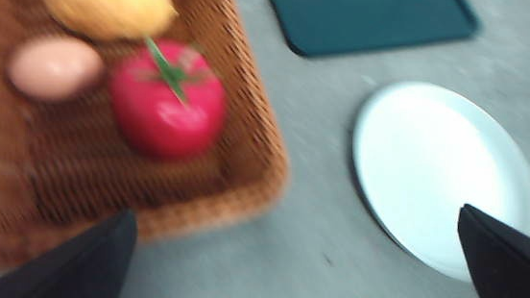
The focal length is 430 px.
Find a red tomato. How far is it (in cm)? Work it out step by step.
Location: (167, 127)
Opposite edges: (137, 54), (200, 152)
Apparent size = sqrt((200 - 137)^2 + (152 - 54)^2) = 117 px
Actual size: about 8.0 cm
Depth = focal length * actual size / apparent size = 430 * 8.0 / 117 = 29.4 cm
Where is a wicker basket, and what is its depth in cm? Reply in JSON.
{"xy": [62, 170], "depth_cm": 31.1}
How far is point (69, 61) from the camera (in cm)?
31.1
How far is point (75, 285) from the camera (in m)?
0.094
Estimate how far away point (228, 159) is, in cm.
34.5
